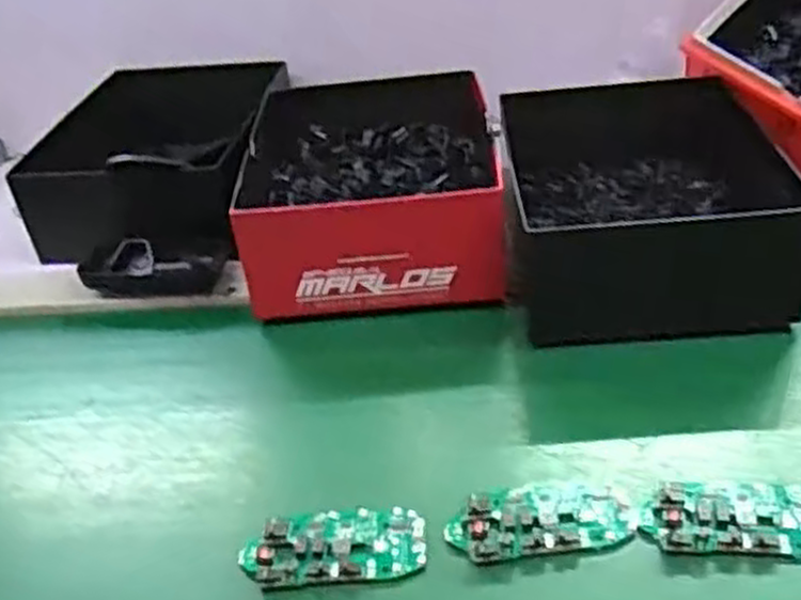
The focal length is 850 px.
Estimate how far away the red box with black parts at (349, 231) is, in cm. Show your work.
Edges: (228, 212), (504, 212)
True size ≈ 22.3 cm
Size in pixels = 504 − 228 = 276 px
Distance from the camera = focal length × true size / size in pixels = 850 × 22.3 / 276 = 68.7 cm
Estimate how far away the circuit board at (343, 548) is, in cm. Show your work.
Edges: (237, 556), (427, 541)
True size ≈ 10.2 cm
Size in pixels = √((427 − 237)² + (556 − 541)²) = 191 px
Distance from the camera = focal length × true size / size in pixels = 850 × 10.2 / 191 = 45.4 cm
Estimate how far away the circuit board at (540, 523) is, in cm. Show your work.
Edges: (443, 533), (637, 510)
True size ≈ 10.5 cm
Size in pixels = √((637 − 443)² + (533 − 510)²) = 195 px
Distance from the camera = focal length × true size / size in pixels = 850 × 10.5 / 195 = 45.8 cm
